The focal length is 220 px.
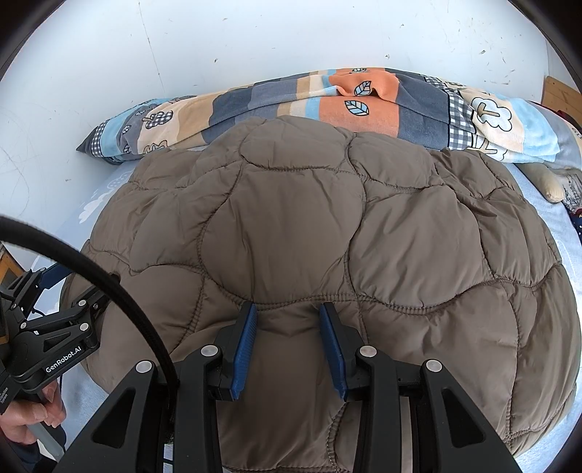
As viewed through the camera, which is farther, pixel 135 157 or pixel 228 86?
pixel 228 86

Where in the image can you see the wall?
(291, 36)

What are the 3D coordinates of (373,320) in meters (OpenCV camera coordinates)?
(0.049, 0.041, 0.119)

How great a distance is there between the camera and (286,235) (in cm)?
14.0

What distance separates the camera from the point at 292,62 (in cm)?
68.0

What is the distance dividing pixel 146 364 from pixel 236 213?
0.11 m

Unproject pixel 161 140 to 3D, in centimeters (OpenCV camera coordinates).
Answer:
(-38.3, -32.8, 54.4)

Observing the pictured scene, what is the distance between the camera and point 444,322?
10.9 cm

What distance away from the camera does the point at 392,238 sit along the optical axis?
0.434 ft

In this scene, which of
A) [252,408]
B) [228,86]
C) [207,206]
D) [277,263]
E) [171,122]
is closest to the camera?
[252,408]

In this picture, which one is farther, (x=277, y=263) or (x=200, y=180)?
(x=200, y=180)

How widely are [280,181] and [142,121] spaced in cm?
68.3

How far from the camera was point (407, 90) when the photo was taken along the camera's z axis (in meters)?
0.35

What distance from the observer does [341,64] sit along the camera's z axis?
0.64m

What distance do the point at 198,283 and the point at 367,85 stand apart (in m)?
0.50

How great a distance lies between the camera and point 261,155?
0.557 feet

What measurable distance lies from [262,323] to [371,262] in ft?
0.24

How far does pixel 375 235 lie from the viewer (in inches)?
5.38
